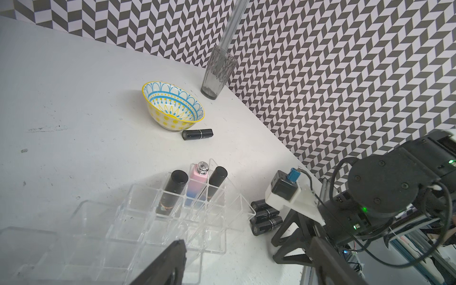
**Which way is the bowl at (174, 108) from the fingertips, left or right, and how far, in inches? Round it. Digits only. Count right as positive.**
-6

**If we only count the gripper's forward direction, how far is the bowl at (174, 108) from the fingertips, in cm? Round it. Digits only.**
32

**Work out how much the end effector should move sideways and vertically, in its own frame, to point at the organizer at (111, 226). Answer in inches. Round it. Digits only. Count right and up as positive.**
(-6, -3)

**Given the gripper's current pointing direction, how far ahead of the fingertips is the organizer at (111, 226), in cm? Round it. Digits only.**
7

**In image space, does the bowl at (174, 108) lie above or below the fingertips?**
above

